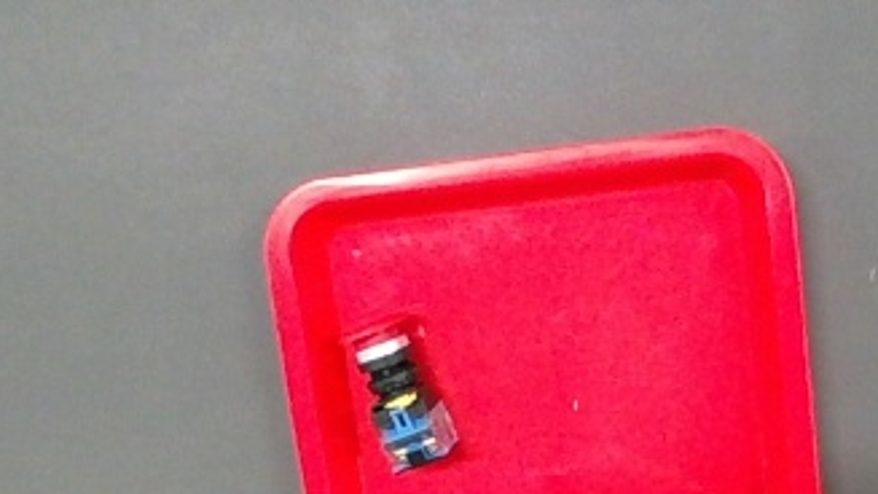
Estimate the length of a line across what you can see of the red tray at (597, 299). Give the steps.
Physical span: about 26.6 cm
Edge pixels: (306, 491), (813, 438)
Apparent span = sqrt((813 - 306)^2 + (491 - 438)^2) = 510 px
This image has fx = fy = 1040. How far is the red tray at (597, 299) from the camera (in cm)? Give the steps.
Depth = focal length * physical span / apparent span = 1040 * 26.6 / 510 = 54.2 cm
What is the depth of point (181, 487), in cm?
57.7
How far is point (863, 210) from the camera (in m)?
0.54
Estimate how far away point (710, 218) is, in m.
0.54
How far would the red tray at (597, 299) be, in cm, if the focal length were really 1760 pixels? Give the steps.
Depth = focal length * physical span / apparent span = 1760 * 26.6 / 510 = 91.8 cm
